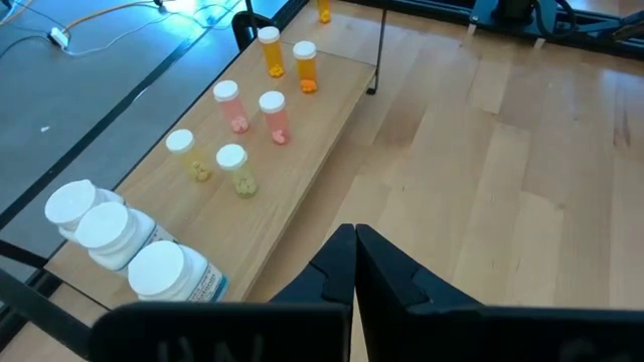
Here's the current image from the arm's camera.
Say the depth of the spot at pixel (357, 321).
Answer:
Approximately 0.320m
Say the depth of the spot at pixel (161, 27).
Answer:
Approximately 1.822m
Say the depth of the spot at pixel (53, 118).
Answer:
Approximately 1.495m
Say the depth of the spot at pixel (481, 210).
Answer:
Approximately 0.383m
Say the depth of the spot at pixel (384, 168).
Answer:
Approximately 0.424m
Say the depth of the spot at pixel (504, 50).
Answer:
Approximately 0.555m
